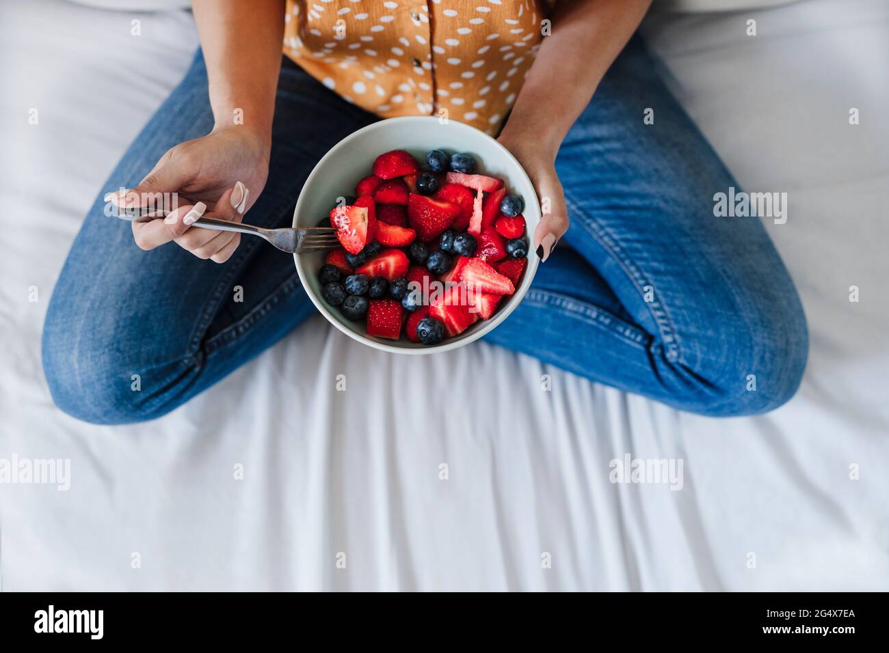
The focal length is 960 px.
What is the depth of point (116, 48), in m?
0.954
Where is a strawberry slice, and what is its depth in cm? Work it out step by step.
Location: (355, 224)
Edges: (347, 250), (363, 195)
Size in the image = √((363 − 347)² + (250 − 195)²) = 57 px
Actual size ≈ 3.9 cm
Distance = focal length × actual size / size in the image = 960 × 3.9 / 57 = 65.7 cm
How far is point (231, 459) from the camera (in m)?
0.828
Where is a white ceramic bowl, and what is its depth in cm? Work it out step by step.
Location: (359, 167)
Edges: (297, 266), (507, 151)
Size in the image = √((507 − 297)² + (266 − 151)²) = 239 px
Actual size ≈ 16.8 cm
Distance = focal length × actual size / size in the image = 960 × 16.8 / 239 = 67.5 cm
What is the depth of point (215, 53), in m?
0.728
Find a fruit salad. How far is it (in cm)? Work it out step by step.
Location: (425, 247)
Edges: (322, 295), (523, 201)
Size in the image = √((523 − 322)² + (295 − 201)²) = 222 px
Actual size ≈ 15.6 cm
Distance = focal length × actual size / size in the image = 960 × 15.6 / 222 = 67.5 cm
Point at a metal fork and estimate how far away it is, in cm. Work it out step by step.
Location: (272, 235)
Edges: (117, 214), (338, 242)
Size in the image = √((338 − 117)² + (242 − 214)²) = 223 px
Actual size ≈ 15.0 cm
Distance = focal length × actual size / size in the image = 960 × 15.0 / 223 = 64.6 cm
